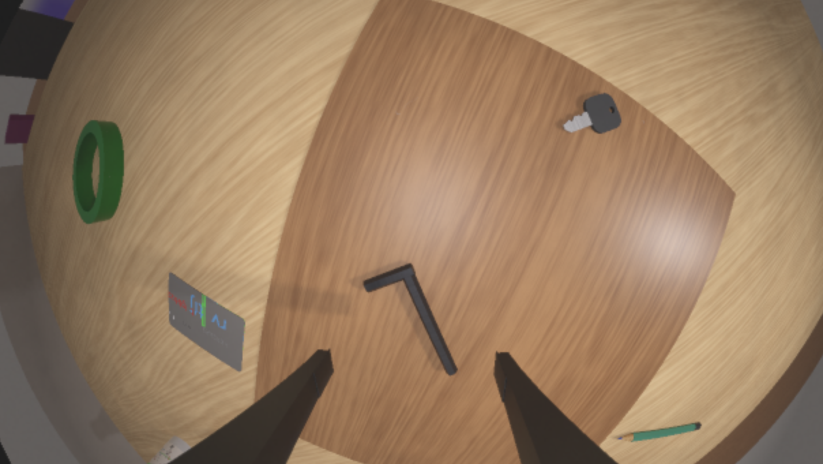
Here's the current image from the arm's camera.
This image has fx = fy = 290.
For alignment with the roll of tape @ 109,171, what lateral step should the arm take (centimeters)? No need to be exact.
27 cm left or so.
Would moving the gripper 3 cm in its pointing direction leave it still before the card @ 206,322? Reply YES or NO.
YES
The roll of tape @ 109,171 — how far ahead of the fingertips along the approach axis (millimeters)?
Estimated 37 mm.
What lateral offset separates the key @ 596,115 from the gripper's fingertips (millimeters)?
From here, 101 mm right.
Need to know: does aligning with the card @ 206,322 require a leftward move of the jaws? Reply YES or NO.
YES
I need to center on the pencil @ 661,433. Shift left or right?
Looks like right.
